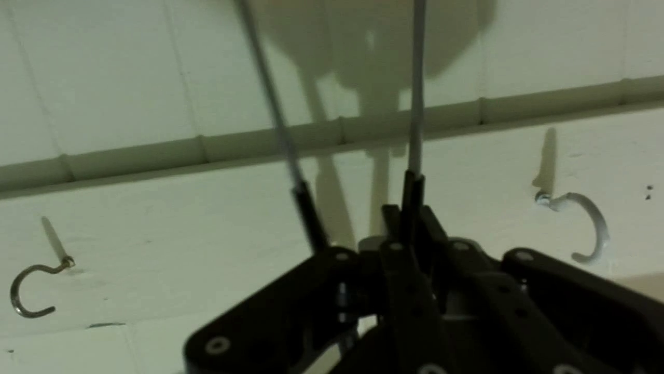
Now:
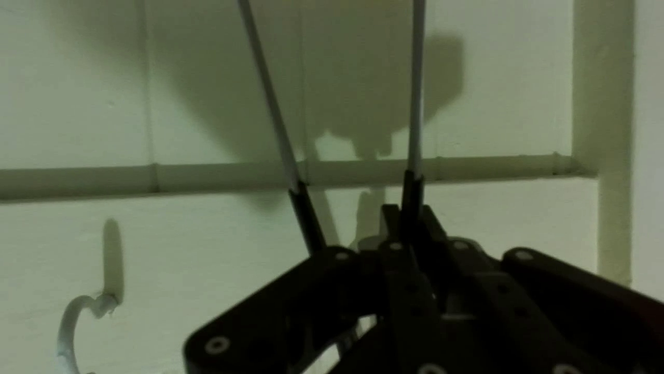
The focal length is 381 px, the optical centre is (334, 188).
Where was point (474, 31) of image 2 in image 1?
out of view
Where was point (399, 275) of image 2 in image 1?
on the gripper
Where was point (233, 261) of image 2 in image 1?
hidden
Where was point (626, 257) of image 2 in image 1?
out of view
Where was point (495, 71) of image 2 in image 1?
out of view
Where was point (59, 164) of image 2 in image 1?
[258, 127]
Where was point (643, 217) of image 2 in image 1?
out of view
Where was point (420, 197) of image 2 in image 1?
on the gripper
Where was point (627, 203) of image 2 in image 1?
out of view
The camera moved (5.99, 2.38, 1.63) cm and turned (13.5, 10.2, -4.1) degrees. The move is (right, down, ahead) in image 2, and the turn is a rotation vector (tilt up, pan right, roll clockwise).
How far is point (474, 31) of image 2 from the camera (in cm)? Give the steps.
Same point in image 1: out of view, so can't triangulate
Depth: about 23.3 cm
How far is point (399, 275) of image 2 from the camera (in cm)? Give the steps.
Same point in image 1: it moves with the camera, so can't triangulate
Depth: about 10.3 cm
